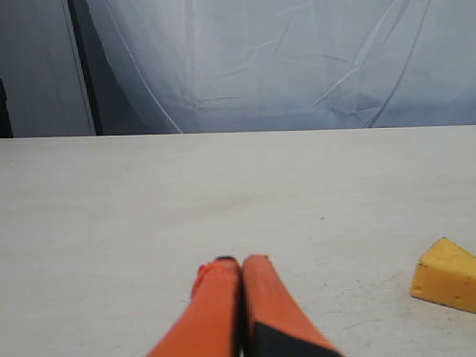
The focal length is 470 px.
Operator: left/right distance from the fingertips to the cheese at (453, 279)
Answer in a sentence.
Robot: The side offset from the fingertips to the cheese at (453, 279) works out to 16.3 cm to the right.
Operator: How far in the gripper's pointing direction does the cheese at (453, 279) lie beyond the fingertips? Answer in a sentence.
Robot: Ignoring sideways offset, the cheese at (453, 279) is ahead of the fingertips along the gripper's pointing direction by 20.4 cm.
